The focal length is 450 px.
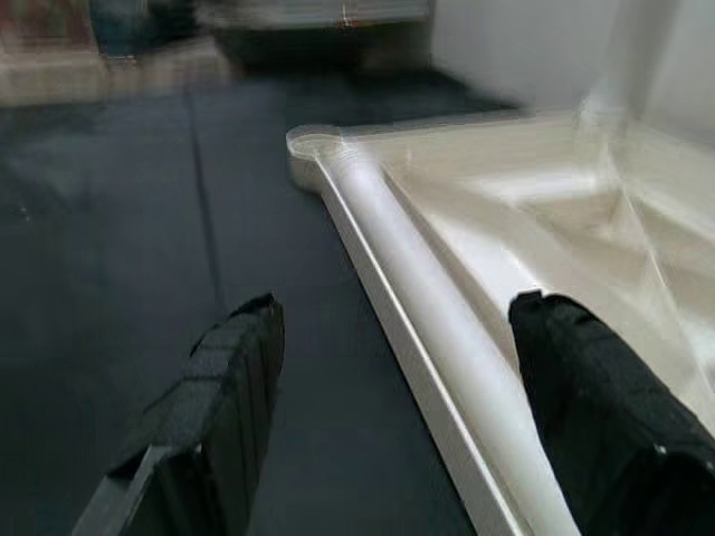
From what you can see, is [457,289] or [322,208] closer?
[457,289]

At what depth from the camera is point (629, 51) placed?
50.6cm

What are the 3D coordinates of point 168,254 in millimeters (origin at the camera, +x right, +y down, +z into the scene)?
(-151, -3, 357)

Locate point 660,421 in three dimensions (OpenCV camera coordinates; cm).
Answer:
(4.0, 2.2, 6.1)

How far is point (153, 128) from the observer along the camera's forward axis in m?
0.56

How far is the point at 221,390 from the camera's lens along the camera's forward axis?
0.223 feet

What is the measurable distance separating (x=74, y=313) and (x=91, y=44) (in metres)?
0.89

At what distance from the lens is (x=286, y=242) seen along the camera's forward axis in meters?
0.37

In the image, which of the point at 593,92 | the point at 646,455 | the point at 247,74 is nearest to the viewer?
the point at 646,455

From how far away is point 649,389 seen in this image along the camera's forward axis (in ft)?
0.22

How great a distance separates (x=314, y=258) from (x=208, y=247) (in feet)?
0.29

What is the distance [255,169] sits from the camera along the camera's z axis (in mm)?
476

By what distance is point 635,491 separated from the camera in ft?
0.20

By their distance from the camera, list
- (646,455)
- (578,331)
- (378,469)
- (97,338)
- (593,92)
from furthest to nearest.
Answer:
1. (593,92)
2. (97,338)
3. (378,469)
4. (578,331)
5. (646,455)

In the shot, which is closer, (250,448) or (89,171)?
(250,448)

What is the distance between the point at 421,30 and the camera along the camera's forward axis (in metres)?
0.87

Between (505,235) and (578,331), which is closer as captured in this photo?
(578,331)

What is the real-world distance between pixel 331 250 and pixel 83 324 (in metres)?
0.18

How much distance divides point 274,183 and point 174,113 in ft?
0.84

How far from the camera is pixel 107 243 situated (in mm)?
364

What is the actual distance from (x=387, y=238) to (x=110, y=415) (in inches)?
7.47

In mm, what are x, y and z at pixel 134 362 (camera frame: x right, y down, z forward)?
(-135, 62, 272)

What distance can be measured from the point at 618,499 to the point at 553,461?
16mm
